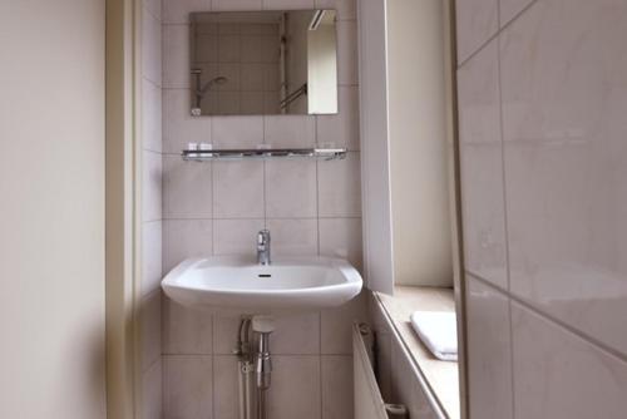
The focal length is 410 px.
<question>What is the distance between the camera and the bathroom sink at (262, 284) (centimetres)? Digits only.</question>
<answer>111.4</answer>
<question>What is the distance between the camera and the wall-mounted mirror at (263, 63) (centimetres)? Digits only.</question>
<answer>123.9</answer>
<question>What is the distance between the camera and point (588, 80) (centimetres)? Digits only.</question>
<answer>33.7</answer>
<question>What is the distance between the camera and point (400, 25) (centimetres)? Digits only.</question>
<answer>115.1</answer>
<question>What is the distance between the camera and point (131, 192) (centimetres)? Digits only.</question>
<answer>104.5</answer>
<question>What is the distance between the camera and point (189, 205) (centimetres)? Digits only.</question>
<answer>121.7</answer>
